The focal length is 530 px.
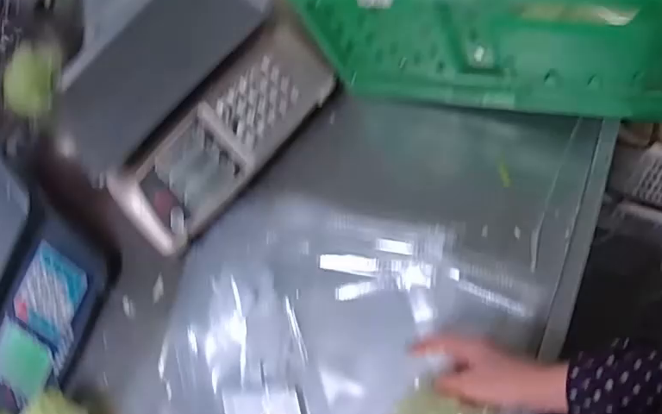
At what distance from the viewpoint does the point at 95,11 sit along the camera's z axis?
966mm

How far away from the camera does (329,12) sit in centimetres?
57.3

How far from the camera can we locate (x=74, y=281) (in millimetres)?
706

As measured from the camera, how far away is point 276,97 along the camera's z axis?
2.294ft

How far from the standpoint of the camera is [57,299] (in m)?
0.691

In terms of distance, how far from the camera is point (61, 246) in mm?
707

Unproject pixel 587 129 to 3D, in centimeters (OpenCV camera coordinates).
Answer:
(31.6, -9.3, 59.8)

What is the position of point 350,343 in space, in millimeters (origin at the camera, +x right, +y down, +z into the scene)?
(16, 155, 593)

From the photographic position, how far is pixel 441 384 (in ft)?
1.545

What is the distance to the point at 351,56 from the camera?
2.105ft

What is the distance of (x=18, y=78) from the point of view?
2.721ft

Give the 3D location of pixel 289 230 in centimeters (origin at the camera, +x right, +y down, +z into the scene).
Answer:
(-5.3, 3.0, 67.6)
